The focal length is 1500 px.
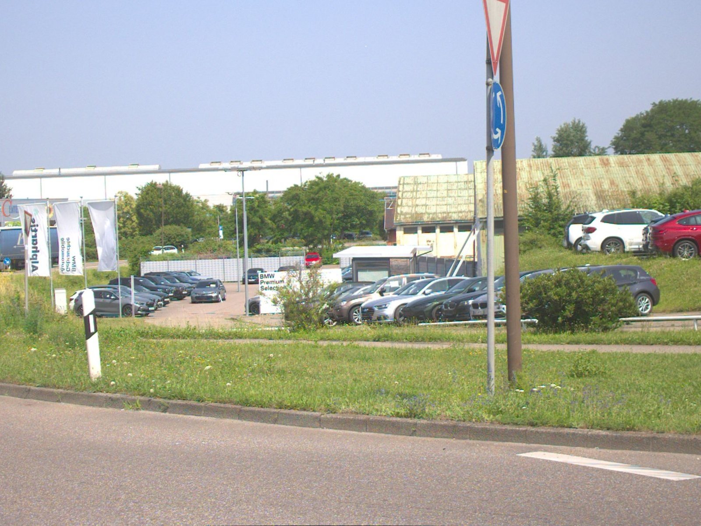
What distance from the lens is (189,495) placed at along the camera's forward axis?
365 inches

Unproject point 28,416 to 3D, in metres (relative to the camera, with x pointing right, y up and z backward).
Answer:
(-2.99, -1.41, -13.88)

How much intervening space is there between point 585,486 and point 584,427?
1.85 meters

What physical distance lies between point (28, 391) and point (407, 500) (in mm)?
8050

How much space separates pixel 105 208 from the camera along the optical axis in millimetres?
74070

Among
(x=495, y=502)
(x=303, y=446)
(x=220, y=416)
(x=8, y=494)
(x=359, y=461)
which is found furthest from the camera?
(x=220, y=416)

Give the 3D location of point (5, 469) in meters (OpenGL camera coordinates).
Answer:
(-2.45, -1.45, -10.63)

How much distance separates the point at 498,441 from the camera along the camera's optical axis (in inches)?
449

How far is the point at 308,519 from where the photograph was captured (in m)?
8.40

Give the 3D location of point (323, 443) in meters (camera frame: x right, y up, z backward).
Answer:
(-0.21, -1.39, -11.62)

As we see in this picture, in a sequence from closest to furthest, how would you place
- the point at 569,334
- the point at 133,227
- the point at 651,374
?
the point at 651,374 < the point at 569,334 < the point at 133,227

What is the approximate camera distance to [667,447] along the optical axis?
10611 millimetres

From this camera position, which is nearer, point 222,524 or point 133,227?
point 222,524

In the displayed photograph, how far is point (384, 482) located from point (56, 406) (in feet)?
20.2

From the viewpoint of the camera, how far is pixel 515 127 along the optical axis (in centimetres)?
1287

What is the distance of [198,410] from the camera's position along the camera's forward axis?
45.2 ft

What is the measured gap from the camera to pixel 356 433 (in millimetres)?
12309

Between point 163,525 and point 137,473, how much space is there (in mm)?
2115

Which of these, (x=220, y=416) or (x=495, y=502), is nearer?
(x=495, y=502)

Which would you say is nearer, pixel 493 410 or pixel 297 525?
pixel 297 525

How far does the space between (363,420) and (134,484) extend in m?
2.86

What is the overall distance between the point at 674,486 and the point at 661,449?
4.45 ft

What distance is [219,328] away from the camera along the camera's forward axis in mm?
29354
